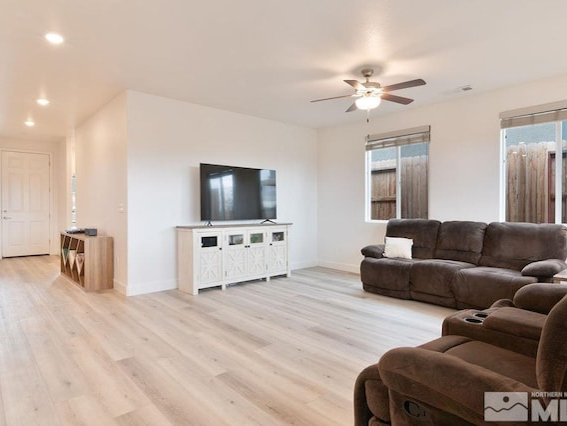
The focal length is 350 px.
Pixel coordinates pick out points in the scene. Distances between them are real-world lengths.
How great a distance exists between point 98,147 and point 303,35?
405 centimetres

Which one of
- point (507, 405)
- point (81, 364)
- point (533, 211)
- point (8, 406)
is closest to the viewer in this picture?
point (507, 405)

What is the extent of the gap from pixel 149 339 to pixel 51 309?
174cm

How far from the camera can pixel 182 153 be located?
5154 mm

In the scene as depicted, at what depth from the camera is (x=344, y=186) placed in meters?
6.53

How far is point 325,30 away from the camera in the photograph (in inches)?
120

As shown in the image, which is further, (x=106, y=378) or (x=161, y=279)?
(x=161, y=279)

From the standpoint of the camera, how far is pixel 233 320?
366cm

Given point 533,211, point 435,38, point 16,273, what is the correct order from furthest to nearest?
point 16,273, point 533,211, point 435,38

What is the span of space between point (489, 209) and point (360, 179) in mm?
2163

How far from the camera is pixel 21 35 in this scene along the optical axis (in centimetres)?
311

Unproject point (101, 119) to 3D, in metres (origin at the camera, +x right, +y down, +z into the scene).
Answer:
(-2.82, -1.45, 5.45)

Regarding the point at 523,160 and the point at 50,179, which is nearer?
the point at 523,160

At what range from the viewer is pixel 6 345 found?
302 cm

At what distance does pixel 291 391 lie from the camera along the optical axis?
2.25 metres

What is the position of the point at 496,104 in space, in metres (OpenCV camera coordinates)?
(2.79, -1.42, 4.55)

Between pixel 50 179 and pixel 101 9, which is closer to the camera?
pixel 101 9

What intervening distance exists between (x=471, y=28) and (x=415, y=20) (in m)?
0.55

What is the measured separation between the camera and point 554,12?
277cm

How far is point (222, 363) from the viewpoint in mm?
2651

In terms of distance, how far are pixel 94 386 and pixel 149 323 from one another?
123 cm

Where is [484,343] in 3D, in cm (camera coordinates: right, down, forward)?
(100, 65, 173)

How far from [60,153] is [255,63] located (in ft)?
22.3
